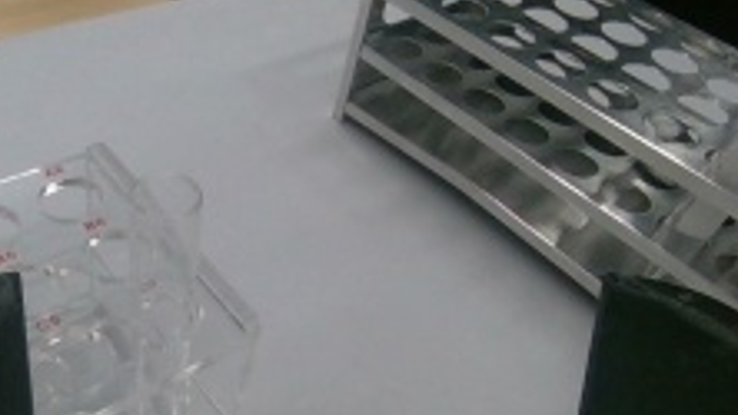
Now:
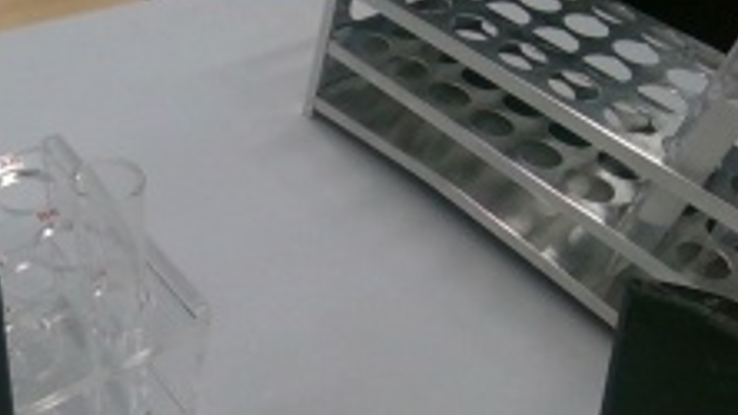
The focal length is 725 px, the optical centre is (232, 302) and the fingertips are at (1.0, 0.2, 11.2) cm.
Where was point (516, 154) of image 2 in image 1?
[551, 162]
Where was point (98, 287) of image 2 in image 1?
[146, 299]
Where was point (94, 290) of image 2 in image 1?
[142, 302]
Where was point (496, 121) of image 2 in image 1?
[530, 128]
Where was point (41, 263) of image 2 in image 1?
[86, 273]
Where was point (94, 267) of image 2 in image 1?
[142, 278]
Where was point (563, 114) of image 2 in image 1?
[599, 122]
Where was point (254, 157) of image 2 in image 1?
[285, 162]
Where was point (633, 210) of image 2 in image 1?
[670, 221]
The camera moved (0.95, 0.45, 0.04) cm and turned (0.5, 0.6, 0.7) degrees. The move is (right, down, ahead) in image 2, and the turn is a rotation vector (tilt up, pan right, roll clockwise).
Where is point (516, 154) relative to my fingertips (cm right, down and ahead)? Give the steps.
Match in image 1: (551, 162)
Lens distortion: small
Corrected for the turn = (551, 162) rotated by (-0.5, -0.6, -0.7) degrees = (540, 165)
Disparity in x = 540 - 516 = 24 px
Pixels from centre = 540 - 232 = 308 px
Depth = (focal length · move right - pixels from centre · move ahead) / disparity = (725 · 0.95 - 308 · 0.04) / 24 = (688.75 - 12.32) / 24 = 676.43 / 24 = 28.2 cm
Right of the camera = (x - centre x) · depth / focal length = (516 - 232) · 28.2 / 725 = 11.0 cm
Down from the camera = (y - centre y) · depth / focal length = (154 - 302) · 28.2 / 725 = -5.8 cm
From the fingertips = (right, down, depth) - fingertips = (11.0, -5.8, 28.2) - (1.0, 0.2, 11.2) = (10.0, -6.0, 17.0) cm
Between the fingers? no
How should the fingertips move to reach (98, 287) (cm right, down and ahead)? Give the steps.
Match in image 1: (146, 299)
Lens distortion: small
Corrected for the turn = (146, 299) rotated by (-0.5, -0.6, -0.7) degrees = (138, 306)
Disparity in x = 138 - 98 = 40 px
Pixels from centre = 138 - 232 = -94 px
Depth = (focal length · move right - pixels from centre · move ahead) / disparity = (725 · 0.95 - (-94) · 0.04) / 40 = (688.75 - (-3.76)) / 40 = 692.51 / 40 = 17.3 cm
Right of the camera = (x - centre x) · depth / focal length = (98 - 232) · 17.3 / 725 = -3.2 cm
Down from the camera = (y - centre y) · depth / focal length = (287 - 302) · 17.3 / 725 = -0.4 cm
From the fingertips = (right, down, depth) - fingertips = (-3.2, -0.4, 17.3) - (1.0, 0.2, 11.2) = (-4.2, -0.6, 6.1) cm
Between the fingers? no
